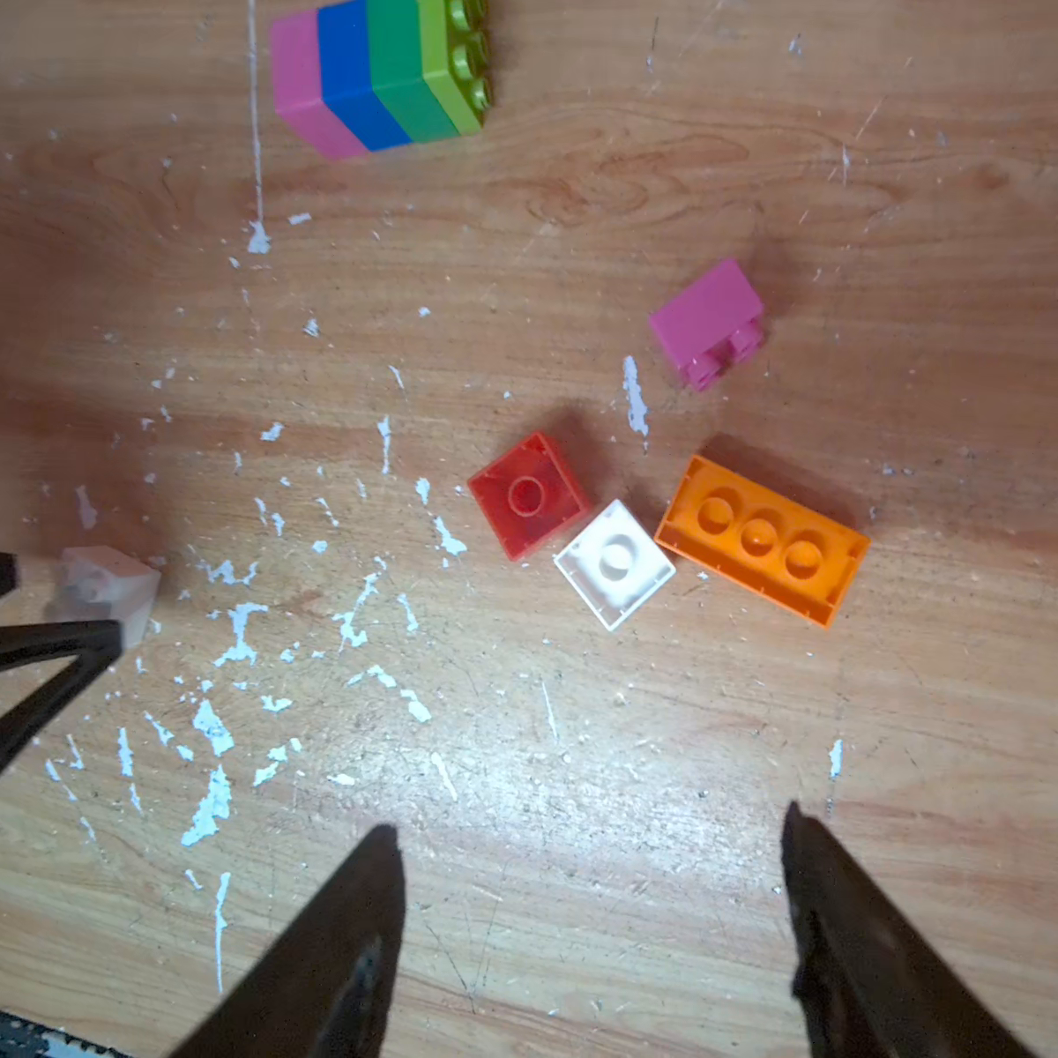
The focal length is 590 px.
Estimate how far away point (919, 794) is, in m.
0.204
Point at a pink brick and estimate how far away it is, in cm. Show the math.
Location: (709, 332)
Endpoints: (669, 358), (756, 293)
Span in pixels = √((756 - 669)² + (358 - 293)²) = 109 px
True span ≈ 3.2 cm
Distance from the camera = focal length × true span / span in pixels = 590 × 3.2 / 109 = 17.3 cm
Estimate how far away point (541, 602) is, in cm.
22.9
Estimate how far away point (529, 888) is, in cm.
23.1
